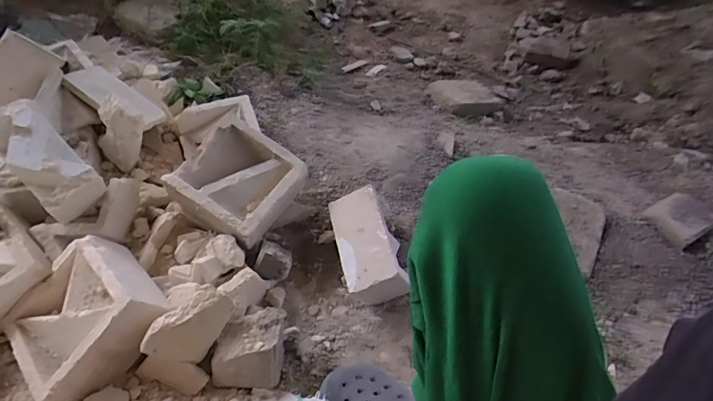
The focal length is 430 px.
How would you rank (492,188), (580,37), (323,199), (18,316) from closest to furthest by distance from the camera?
(492,188)
(18,316)
(323,199)
(580,37)

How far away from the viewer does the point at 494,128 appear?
1.339 metres

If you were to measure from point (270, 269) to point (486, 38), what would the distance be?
1.544m

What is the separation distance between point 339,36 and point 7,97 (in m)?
1.176

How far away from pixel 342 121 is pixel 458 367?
0.845 metres

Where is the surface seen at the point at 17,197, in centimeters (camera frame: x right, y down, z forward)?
(-63.4, -0.5, 81.0)

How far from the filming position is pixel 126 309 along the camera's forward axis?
64.6 cm

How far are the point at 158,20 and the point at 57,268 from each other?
828 mm

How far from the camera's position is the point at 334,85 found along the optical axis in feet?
4.607

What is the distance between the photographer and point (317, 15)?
1.787 metres

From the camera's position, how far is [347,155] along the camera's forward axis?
41.06 inches

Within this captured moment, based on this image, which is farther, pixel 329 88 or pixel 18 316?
pixel 329 88

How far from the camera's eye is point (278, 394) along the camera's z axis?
694mm

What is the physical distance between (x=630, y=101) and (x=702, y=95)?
0.665 feet

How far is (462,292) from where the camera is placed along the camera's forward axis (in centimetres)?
38.0

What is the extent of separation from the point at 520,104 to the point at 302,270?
41.39 inches

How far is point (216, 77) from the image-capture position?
3.837 ft

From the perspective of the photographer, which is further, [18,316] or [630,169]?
[630,169]

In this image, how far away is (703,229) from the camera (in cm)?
88.0

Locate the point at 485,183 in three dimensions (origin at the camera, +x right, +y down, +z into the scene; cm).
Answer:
(11.4, -1.5, 37.5)

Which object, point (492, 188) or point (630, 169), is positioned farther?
point (630, 169)

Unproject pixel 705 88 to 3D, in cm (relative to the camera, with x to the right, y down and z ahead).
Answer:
(102.5, -32.8, 124.8)

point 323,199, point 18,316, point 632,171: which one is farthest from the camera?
point 632,171
